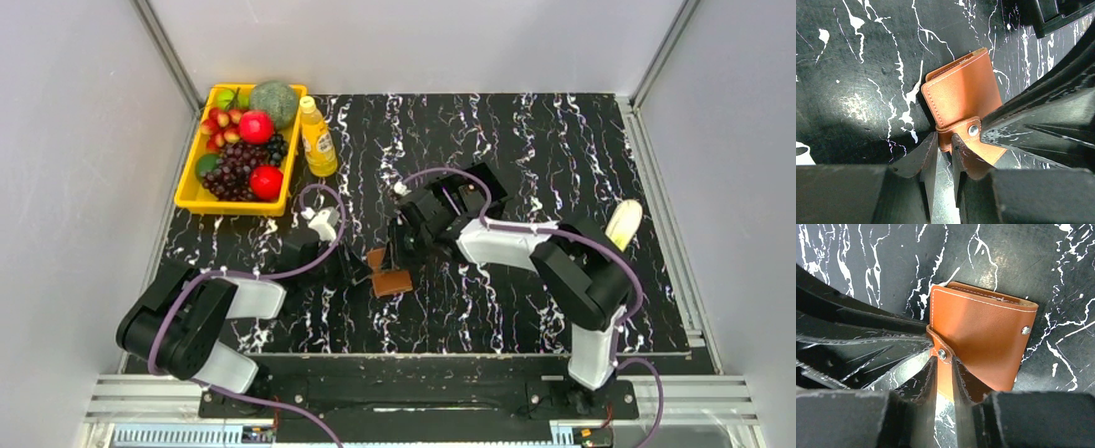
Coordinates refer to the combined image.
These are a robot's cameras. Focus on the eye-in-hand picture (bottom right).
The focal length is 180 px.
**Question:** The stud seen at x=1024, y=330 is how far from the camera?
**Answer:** 0.118 metres.

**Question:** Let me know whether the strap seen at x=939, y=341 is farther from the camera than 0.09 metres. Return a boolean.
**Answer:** True

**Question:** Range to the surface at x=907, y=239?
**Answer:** 0.159 metres.

